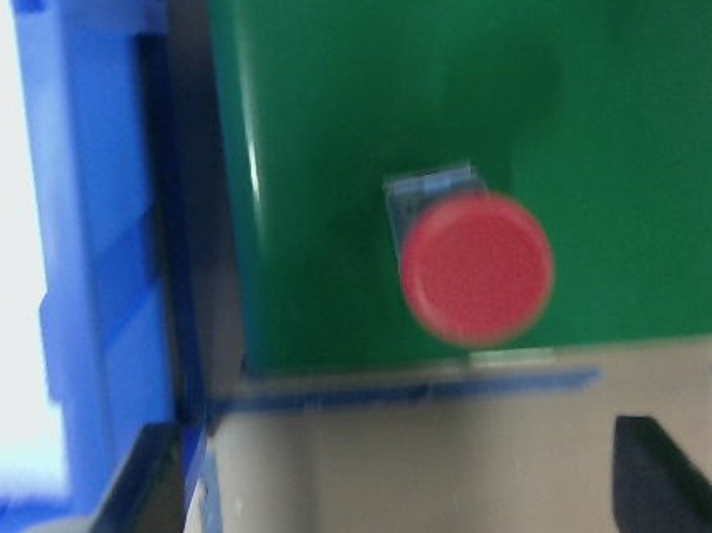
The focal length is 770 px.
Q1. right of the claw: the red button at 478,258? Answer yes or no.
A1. Yes.

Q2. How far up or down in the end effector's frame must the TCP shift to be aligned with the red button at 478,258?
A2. Up by 2.7 cm.

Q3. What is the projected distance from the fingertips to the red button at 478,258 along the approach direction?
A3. 5.5 cm.

